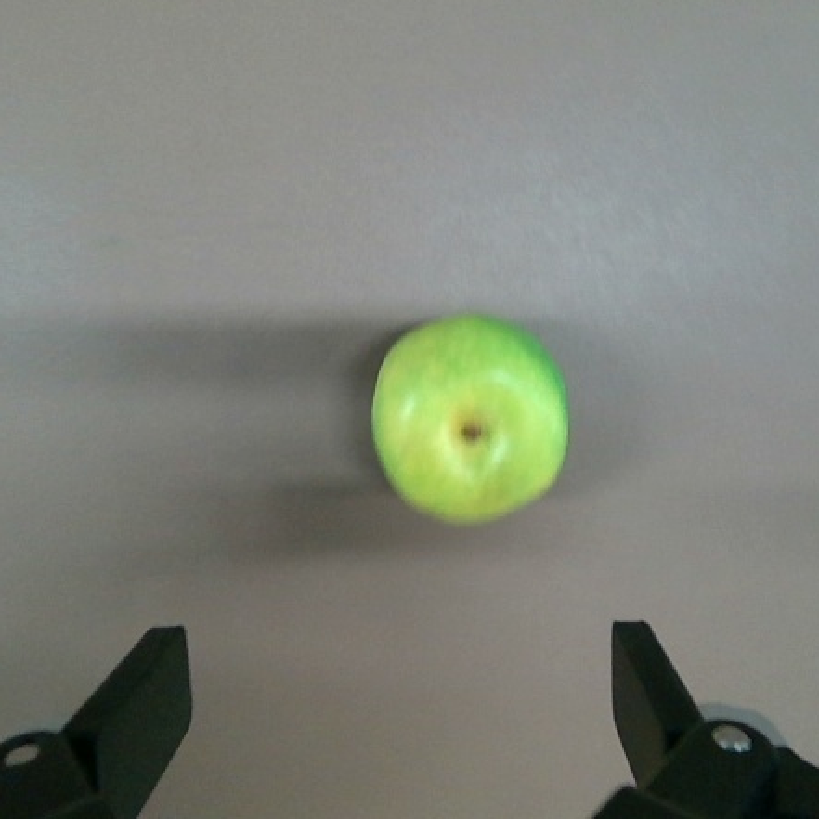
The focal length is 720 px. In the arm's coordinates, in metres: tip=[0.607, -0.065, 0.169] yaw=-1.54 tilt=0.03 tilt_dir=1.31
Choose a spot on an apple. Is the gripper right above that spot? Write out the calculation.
Apple: at (470, 396)
Where the gripper would land: (426, 499)
Offset right in the picture ≈ 0.018 m
Offset up in the picture ≈ 0.040 m
Picture right, in the arm's axes = (cos(yaw), sin(yaw)) = (cos(-1.54), sin(-1.54)) = (0.031, -1.000)
Picture up, in the arm's axes = (-sin(yaw), cos(yaw)) = (1.000, 0.031)
Move = offset right × picture right + offset up × picture up = 0.018 × (0.031, -1.000) + 0.040 × (1.000, 0.031) = (0.041, -0.017) m
Goal = tip + move = (0.607, -0.065) + (0.041, -0.017) = (0.648, -0.082) m
Length of the move = √(0.041² + (-0.017)²) = 0.044 m
Lined up (within 0.02 m)? 0.044 ≥ 0.02, so no
